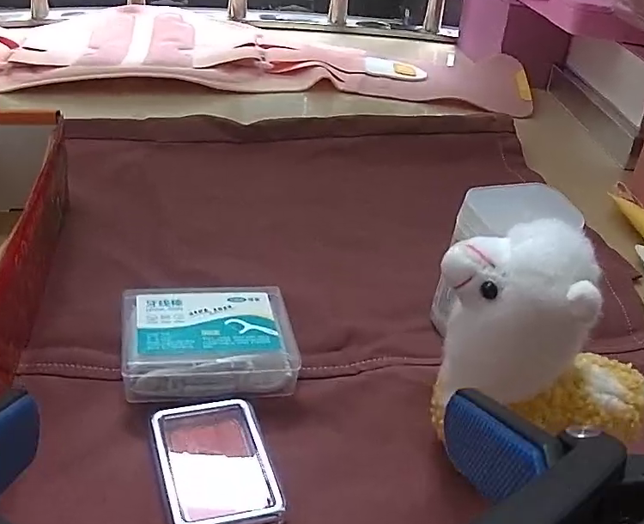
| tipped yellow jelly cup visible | 0 |
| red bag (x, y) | not in this picture |
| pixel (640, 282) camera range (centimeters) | 43 |
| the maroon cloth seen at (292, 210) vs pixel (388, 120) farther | pixel (388, 120) |
